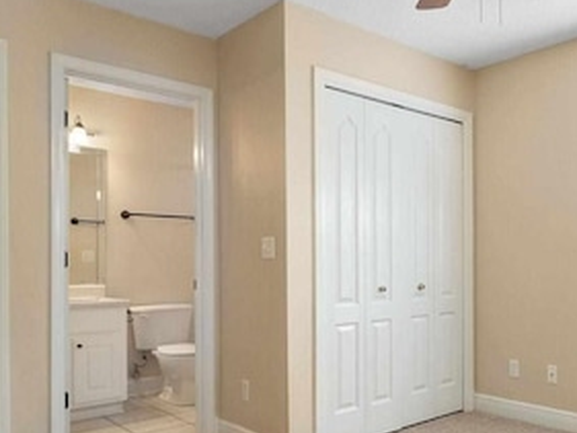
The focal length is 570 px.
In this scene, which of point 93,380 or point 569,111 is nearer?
point 569,111

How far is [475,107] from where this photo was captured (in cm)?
416

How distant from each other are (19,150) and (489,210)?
113 inches

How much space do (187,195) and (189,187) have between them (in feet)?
0.26

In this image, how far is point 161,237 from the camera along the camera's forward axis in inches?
214

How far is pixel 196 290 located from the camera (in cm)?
387

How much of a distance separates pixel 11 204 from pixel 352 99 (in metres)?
1.89

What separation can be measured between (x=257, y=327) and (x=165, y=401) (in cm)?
191

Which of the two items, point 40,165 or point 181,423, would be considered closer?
point 40,165

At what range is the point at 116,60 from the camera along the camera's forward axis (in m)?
3.64

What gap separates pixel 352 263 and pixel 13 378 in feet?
6.04

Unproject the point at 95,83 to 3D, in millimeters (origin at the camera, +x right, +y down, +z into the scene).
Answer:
(-1034, -742, 3692)

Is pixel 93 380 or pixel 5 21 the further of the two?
pixel 93 380

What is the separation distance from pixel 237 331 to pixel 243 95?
4.73 feet

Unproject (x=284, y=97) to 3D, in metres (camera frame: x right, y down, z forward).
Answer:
(0.01, -0.65, 3.30)

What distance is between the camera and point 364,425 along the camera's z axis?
3442 mm

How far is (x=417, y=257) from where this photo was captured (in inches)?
149

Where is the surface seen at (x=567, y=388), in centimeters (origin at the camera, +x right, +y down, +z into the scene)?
(181, 112, 333)

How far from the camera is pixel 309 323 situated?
128 inches

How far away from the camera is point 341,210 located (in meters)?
3.47

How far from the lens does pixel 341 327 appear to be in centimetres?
341
